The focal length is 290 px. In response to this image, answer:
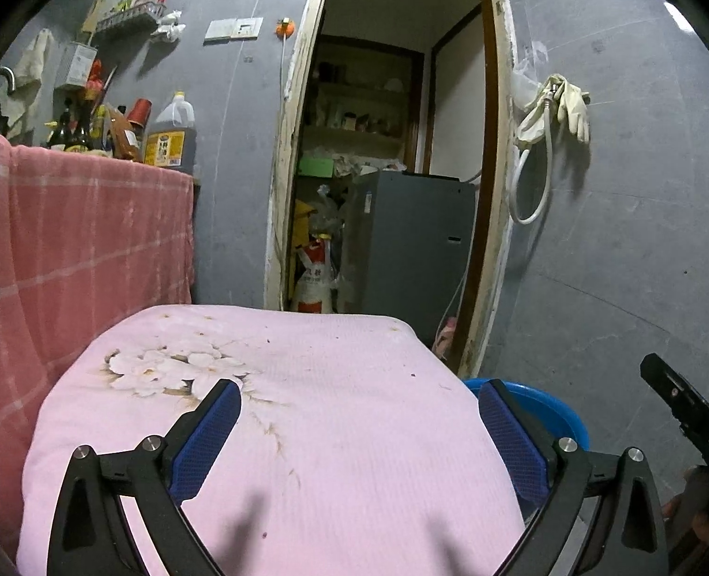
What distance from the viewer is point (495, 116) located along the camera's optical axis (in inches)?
32.65

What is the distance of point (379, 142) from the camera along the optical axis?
1.95 m

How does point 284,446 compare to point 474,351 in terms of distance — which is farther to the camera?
point 474,351

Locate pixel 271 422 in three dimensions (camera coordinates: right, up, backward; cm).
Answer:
(-6.4, -10.3, -19.8)

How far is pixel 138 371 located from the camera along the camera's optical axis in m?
0.22

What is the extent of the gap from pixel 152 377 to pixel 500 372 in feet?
3.64

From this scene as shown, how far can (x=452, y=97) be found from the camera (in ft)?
4.76

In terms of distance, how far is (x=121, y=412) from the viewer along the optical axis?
0.545 ft

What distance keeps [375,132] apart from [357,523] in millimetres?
2214

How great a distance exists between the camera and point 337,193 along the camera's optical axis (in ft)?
5.51

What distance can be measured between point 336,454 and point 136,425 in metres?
0.16

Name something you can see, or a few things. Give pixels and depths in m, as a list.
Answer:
- grey appliance [412,246]: 1.231 m
- pink cloth-covered table [337,406]: 0.233 m
- open doorway [384,171]: 1.111 m

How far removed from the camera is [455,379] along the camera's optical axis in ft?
0.96

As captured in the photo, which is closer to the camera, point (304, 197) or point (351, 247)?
point (351, 247)

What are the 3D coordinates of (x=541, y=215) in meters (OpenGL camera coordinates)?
(0.640, 0.255, -0.821)

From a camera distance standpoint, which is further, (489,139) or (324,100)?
(324,100)

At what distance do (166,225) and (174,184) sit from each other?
0.302ft

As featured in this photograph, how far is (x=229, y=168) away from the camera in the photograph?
0.68 meters
